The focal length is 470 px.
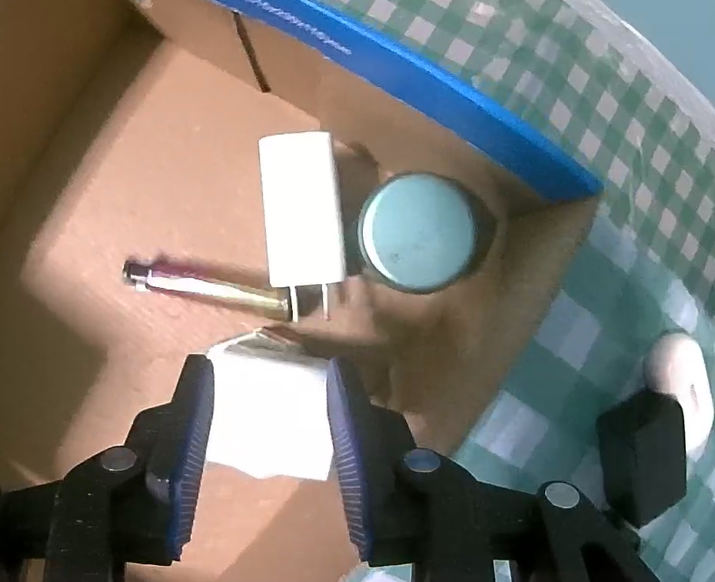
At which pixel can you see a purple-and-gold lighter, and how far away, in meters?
[204, 285], 0.211 meters

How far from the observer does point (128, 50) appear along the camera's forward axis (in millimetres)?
211

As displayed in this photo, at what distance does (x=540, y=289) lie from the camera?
0.412ft

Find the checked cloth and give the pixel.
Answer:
(635, 185)

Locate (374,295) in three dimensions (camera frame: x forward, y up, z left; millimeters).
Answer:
(227, -2, -8)

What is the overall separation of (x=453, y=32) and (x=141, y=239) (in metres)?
0.527

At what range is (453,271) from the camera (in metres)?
0.164

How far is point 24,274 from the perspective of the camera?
21.2 cm

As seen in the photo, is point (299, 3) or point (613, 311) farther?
point (613, 311)

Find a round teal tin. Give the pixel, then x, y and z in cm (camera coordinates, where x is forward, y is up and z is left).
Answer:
[416, 232], at (16.3, 2.0, -2.1)

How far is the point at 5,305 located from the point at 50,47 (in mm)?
144

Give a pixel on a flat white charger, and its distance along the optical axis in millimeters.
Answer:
[300, 209], 174 millimeters

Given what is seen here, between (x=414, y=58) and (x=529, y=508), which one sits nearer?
(x=529, y=508)

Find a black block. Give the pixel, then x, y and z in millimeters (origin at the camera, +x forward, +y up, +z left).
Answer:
(643, 447), at (201, -81, -149)

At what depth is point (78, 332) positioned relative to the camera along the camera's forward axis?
21.6cm

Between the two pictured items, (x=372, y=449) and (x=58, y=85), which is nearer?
(x=372, y=449)

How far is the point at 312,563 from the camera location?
0.145m

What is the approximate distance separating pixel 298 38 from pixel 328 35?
1.6cm

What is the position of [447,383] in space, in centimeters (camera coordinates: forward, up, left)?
(15.3, -3.0, -3.0)

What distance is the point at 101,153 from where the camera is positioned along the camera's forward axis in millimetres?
213

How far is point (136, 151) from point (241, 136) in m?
0.055

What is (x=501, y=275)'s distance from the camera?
0.163 metres
